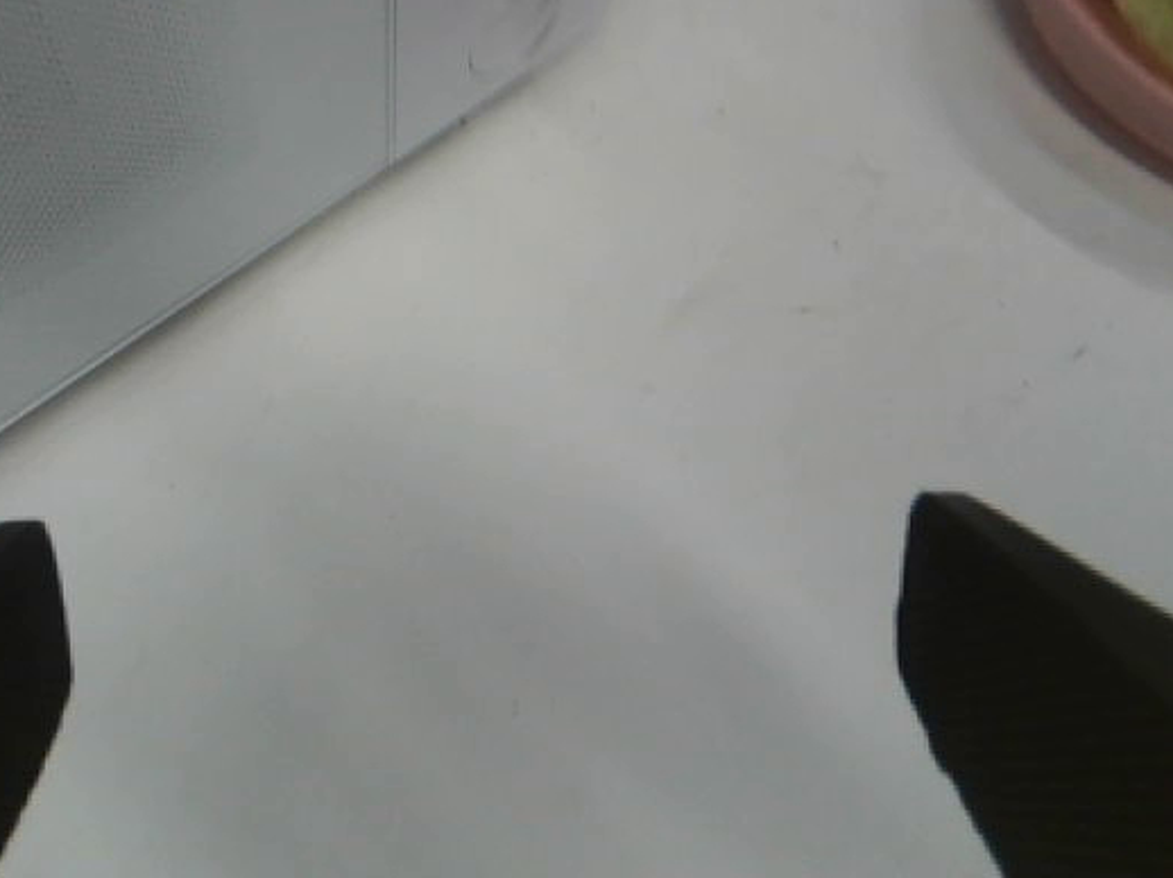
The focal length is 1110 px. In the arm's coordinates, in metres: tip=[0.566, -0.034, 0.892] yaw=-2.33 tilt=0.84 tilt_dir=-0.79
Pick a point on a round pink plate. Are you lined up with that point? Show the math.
Round pink plate: pixel (1146, 98)
Where the gripper would land if lowered vertically: (425, 743)
Error right in the image ≈ 0.216 m
Error up in the image ≈ 0.185 m
Image right, in the arm's axes = (cos(yaw), sin(yaw)) = (cos(-2.33), sin(-2.33)) = (-0.688, -0.725)
Image up, in the arm's axes = (-sin(yaw), cos(yaw)) = (0.725, -0.688)
Move = error right × image right + error up × image up = 0.216 × (-0.688, -0.725) + 0.185 × (0.725, -0.688) = (-0.014, -0.284) m
Goal = tip + move = (0.566, -0.034) + (-0.014, -0.284) = (0.552, -0.318) m
Length of the move = √((-0.014)² + (-0.284)²) = 0.284 m
Lined up (within 0.02 m)? 0.284 ≥ 0.02, so no
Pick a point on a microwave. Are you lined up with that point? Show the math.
Microwave: pixel (84, 39)
Where the gripper would land if lowered vertically: (425, 743)
Error right in the image ≈ -0.069 m
Error up in the image ≈ 0.106 m
Image right, in the arm's axes = (cos(yaw), sin(yaw)) = (cos(-2.33), sin(-2.33)) = (-0.688, -0.725)
Image up, in the arm's axes = (-sin(yaw), cos(yaw)) = (0.725, -0.688)
Move = error right × image right + error up × image up = -0.069 × (-0.688, -0.725) + 0.106 × (0.725, -0.688) = (0.124, -0.023) m
Goal = tip + move = (0.566, -0.034) + (0.124, -0.023) = (0.690, -0.057) m
Length of the move = √(0.124² + (-0.023)²) = 0.126 m
Lined up (within 0.02 m)? 0.126 ≥ 0.02, so no
